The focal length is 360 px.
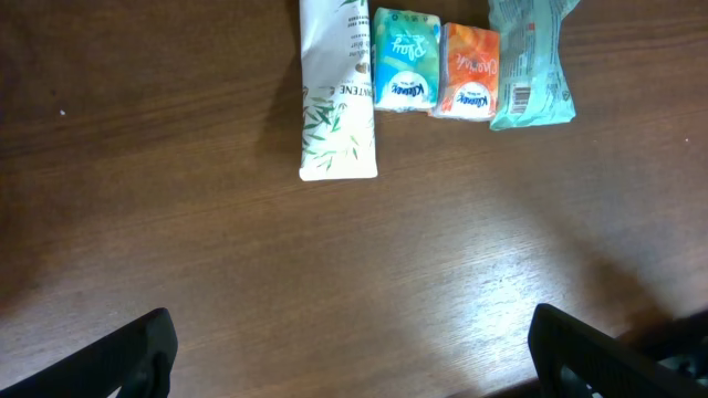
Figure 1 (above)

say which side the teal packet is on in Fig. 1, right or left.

right

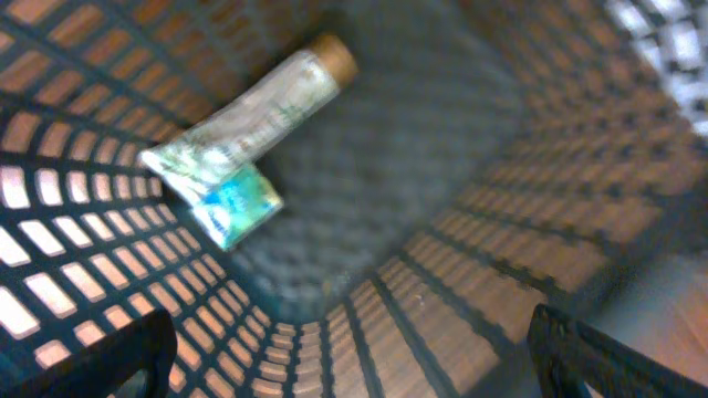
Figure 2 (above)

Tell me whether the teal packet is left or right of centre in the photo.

left

